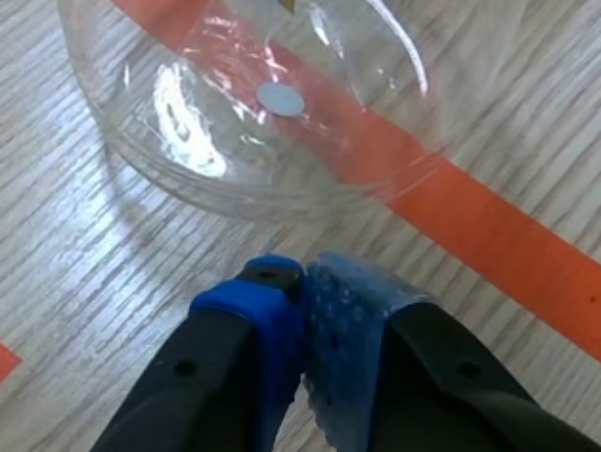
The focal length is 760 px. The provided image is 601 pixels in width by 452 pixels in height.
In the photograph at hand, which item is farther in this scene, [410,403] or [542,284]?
[542,284]

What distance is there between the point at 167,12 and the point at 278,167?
0.183ft

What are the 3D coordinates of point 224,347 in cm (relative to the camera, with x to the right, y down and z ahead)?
(-1.2, 2.0, 11.9)

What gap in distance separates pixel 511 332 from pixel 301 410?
0.158 ft

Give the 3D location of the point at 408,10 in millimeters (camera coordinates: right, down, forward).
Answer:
(28, -57, 204)

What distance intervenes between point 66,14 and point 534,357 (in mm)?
143

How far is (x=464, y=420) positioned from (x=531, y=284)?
0.233 feet

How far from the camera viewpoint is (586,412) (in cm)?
15.5

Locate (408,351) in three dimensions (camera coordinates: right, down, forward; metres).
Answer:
(0.017, 0.020, 0.119)

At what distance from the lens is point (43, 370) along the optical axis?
15.2cm

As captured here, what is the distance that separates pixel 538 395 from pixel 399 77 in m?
0.084

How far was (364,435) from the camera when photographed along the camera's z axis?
0.135m

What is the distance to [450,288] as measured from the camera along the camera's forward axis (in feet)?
0.545

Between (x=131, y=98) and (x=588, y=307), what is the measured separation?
0.116 m

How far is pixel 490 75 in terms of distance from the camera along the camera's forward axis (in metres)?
0.195

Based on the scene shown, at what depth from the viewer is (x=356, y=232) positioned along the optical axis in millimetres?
171

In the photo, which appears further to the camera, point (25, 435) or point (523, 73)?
point (523, 73)

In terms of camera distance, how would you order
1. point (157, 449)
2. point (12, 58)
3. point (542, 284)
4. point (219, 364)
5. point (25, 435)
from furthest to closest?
point (12, 58) → point (542, 284) → point (25, 435) → point (219, 364) → point (157, 449)

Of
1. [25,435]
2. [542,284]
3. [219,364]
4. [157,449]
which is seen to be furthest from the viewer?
[542,284]

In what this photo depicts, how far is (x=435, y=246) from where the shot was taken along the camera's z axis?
17.1 cm

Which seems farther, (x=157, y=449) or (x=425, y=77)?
(x=425, y=77)

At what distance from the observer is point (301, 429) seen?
149mm

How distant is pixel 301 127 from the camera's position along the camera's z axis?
0.183 metres
